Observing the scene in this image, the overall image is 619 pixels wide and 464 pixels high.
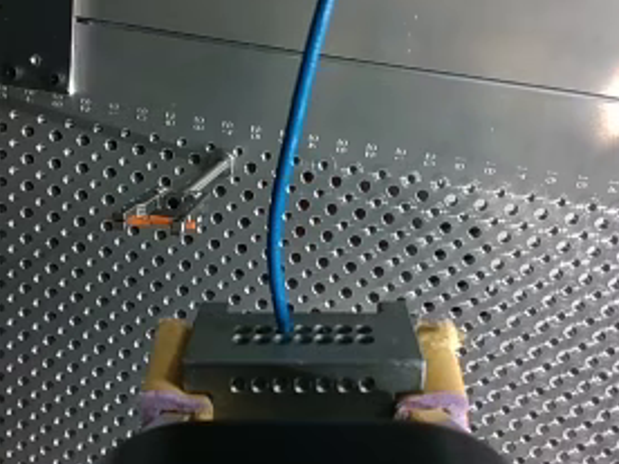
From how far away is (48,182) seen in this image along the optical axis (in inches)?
19.06

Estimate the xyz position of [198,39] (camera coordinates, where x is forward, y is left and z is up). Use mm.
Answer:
(451, 74, 128)

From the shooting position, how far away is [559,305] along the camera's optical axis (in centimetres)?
47.7

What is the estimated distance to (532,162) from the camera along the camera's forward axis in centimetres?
45.2

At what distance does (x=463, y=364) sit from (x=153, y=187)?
258mm

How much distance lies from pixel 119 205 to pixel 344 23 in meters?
0.201

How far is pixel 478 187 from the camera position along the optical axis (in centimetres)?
45.9

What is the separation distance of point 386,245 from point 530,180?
0.105 m

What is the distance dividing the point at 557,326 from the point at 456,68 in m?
0.195

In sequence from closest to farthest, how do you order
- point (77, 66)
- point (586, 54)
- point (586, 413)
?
point (586, 54) < point (77, 66) < point (586, 413)

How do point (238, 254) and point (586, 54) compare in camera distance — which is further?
point (238, 254)

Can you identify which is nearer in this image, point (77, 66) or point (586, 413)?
point (77, 66)

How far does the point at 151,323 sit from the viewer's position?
0.508m

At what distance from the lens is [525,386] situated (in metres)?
0.495

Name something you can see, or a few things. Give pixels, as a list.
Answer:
- blue cable [288,171]
- connector [301,353]

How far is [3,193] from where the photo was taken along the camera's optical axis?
1.606 feet

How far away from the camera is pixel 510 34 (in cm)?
43.1

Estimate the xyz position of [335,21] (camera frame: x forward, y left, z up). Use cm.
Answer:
(43.7, -1.6, 13.5)
